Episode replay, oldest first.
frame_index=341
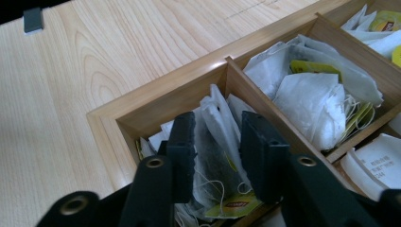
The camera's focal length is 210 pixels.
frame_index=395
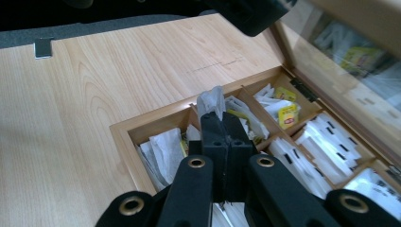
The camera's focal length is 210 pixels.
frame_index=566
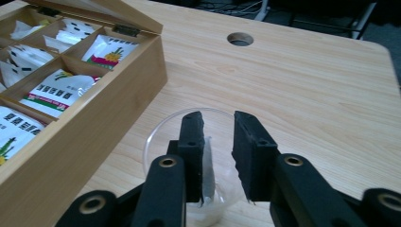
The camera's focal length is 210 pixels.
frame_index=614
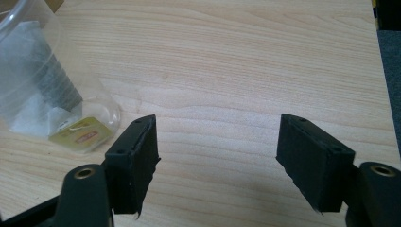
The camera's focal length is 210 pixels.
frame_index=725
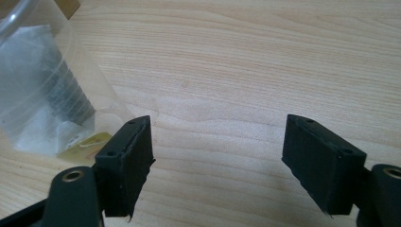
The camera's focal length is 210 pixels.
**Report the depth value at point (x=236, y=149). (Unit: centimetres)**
12.6

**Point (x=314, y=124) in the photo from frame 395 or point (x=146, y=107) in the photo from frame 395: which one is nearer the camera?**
point (x=314, y=124) in the photo from frame 395

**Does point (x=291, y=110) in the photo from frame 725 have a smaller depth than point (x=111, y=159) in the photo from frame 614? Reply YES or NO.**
NO

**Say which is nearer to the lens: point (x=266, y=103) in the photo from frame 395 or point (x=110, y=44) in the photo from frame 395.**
point (x=266, y=103) in the photo from frame 395

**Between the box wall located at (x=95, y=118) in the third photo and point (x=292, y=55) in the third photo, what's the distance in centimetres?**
32.1

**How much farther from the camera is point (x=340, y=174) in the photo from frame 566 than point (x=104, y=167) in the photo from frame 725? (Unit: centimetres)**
15.1

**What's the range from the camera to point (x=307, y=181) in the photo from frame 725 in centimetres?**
7.9

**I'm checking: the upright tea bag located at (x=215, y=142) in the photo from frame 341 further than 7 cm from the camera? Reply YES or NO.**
YES

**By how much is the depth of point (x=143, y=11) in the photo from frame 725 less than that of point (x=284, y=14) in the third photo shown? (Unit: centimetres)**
166.4

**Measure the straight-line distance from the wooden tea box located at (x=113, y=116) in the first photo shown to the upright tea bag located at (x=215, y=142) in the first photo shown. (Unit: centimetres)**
5.8

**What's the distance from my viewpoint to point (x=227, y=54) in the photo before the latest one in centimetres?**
17.4

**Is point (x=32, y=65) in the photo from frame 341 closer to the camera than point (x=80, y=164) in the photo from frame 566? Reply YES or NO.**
NO

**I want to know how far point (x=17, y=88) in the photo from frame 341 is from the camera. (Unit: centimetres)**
20.9

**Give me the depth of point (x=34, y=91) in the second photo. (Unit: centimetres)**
27.7

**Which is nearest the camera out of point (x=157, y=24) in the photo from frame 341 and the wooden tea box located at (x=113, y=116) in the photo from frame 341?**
wooden tea box located at (x=113, y=116) in the photo from frame 341

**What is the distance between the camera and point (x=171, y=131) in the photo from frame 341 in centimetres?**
8.0

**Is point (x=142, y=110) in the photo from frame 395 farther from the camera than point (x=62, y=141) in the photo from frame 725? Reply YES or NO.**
YES

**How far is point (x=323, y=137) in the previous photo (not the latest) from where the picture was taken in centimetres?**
7.3

